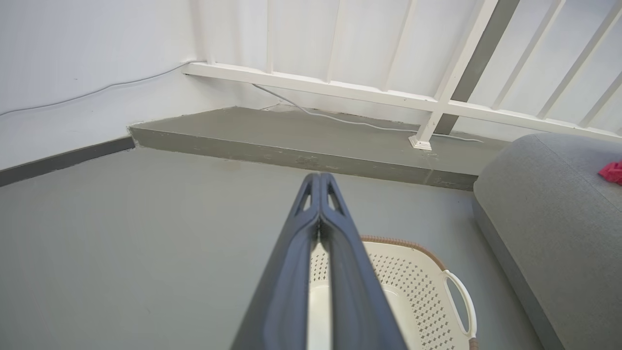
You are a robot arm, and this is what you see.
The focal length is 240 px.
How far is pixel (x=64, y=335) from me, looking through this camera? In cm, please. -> Along the camera's viewing axis, pixel (x=64, y=335) is 37.0cm out.
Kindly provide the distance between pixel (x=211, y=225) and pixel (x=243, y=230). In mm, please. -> Straight-line distance, pixel (x=211, y=225) to pixel (x=243, y=230): 84mm.
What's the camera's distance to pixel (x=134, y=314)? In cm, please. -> From where the picture was taken, pixel (x=134, y=314) is about 42.0cm away.
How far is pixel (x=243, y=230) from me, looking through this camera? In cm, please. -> Pixel (x=243, y=230) appears at a camera distance of 60.5cm.
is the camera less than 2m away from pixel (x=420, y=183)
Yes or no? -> yes
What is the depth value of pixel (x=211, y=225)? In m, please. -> From the lens, pixel (x=211, y=225) is about 0.600m away.
